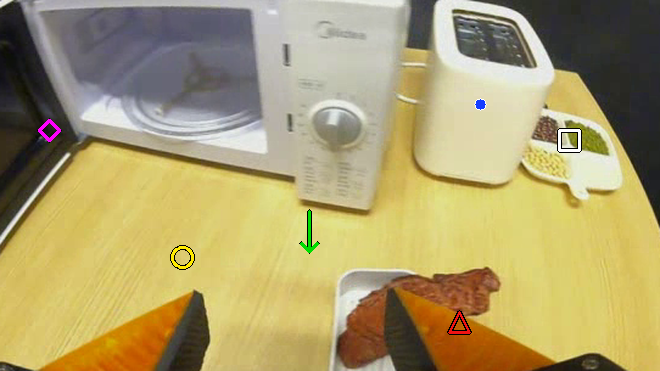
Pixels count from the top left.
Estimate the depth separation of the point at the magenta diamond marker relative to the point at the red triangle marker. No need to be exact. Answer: 31 centimetres
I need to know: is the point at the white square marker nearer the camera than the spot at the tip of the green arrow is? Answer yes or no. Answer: no
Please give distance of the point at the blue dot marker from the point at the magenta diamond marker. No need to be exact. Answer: 51 centimetres
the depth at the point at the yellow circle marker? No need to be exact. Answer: 36 centimetres
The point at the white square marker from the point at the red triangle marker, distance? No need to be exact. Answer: 47 centimetres
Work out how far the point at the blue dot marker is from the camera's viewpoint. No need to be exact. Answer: 34 centimetres
